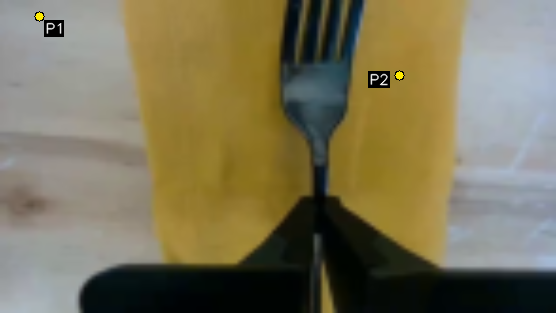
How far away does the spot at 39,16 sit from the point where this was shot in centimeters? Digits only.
11.3
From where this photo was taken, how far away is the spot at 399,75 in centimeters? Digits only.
12.1
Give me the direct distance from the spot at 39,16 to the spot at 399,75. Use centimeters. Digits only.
15.1
